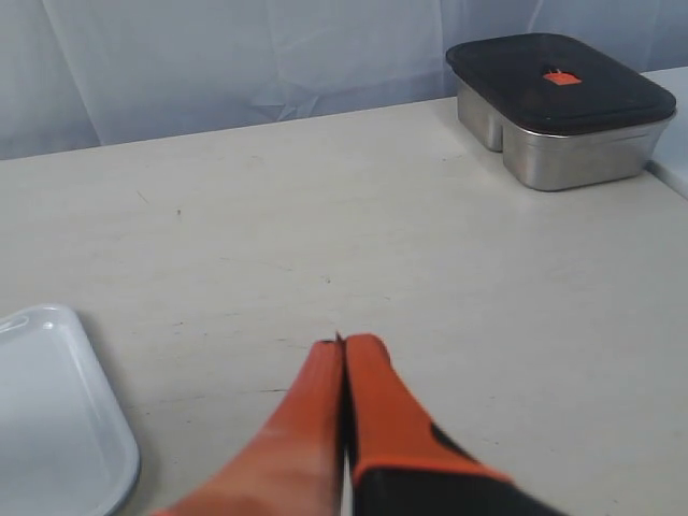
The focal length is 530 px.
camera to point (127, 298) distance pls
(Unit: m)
0.405 metres
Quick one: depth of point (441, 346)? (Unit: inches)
13.6 inches
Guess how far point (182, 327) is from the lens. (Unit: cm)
37.6 centimetres
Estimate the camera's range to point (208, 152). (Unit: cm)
60.0 centimetres
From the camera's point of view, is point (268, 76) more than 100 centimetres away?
no
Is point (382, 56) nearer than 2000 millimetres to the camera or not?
yes
